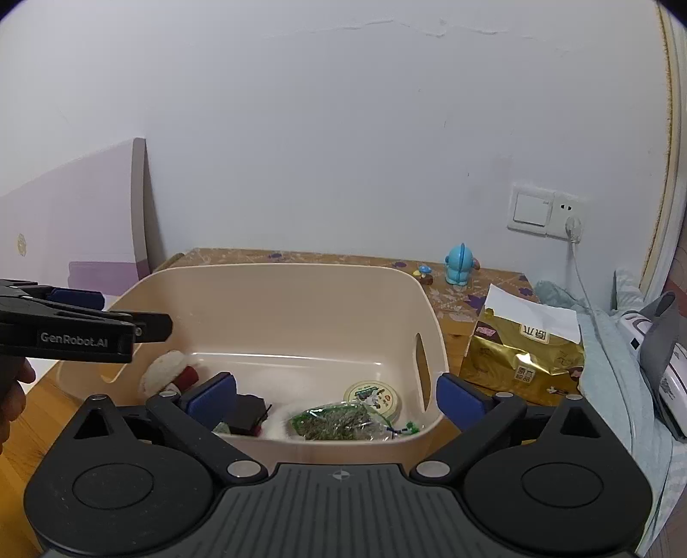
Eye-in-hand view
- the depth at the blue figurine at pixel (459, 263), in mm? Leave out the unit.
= 501
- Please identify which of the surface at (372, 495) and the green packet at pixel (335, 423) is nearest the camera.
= surface at (372, 495)
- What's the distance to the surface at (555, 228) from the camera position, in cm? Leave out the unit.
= 51.0
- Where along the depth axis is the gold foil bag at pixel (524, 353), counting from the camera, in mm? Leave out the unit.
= 283
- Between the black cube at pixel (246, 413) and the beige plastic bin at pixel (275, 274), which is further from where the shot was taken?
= beige plastic bin
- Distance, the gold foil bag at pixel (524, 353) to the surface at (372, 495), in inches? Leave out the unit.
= 11.6
